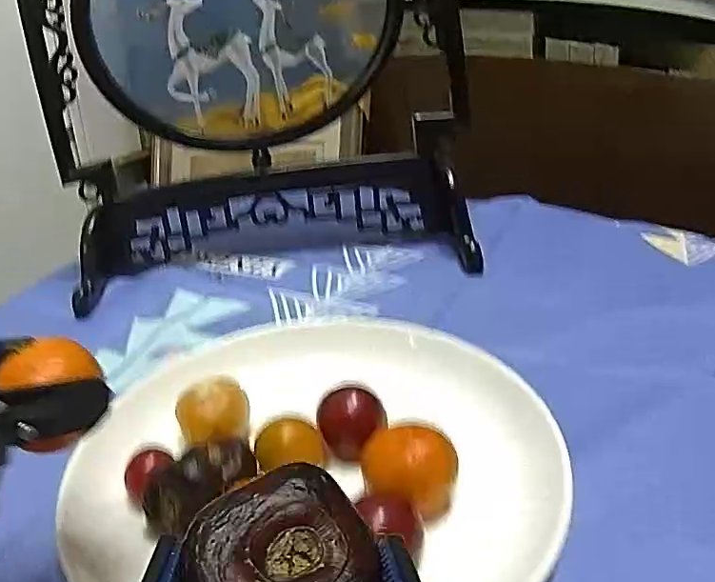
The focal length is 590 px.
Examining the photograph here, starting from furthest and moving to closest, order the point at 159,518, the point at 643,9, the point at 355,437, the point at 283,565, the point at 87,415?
the point at 643,9
the point at 355,437
the point at 159,518
the point at 87,415
the point at 283,565

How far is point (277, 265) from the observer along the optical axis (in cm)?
57.8

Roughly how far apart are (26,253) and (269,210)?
1087mm

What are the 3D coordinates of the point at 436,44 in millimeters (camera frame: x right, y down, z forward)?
(79, -235, 519)

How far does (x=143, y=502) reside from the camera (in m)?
0.26

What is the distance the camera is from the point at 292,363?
37.5 centimetres

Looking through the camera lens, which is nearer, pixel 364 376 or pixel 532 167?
pixel 364 376

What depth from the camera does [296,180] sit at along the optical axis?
22.26 inches

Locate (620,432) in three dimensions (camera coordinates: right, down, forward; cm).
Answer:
(15.9, 7.7, 31.9)

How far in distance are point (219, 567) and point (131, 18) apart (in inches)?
20.93

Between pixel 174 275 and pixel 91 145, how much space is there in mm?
1121

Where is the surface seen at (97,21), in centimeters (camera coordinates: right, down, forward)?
(-23.4, -27.1, 48.3)

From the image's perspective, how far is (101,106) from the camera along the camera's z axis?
1468 mm

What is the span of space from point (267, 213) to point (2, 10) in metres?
1.16

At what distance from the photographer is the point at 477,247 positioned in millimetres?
528

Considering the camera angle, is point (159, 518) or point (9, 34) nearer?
point (159, 518)

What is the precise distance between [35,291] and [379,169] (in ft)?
1.29

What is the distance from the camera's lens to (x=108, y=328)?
491 mm

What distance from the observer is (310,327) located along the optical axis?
1.257 feet

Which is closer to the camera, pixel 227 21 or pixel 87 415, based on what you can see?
pixel 87 415

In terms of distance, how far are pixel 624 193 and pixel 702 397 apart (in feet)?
2.88

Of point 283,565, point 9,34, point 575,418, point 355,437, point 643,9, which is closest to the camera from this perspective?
point 283,565

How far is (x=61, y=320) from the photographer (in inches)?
20.30
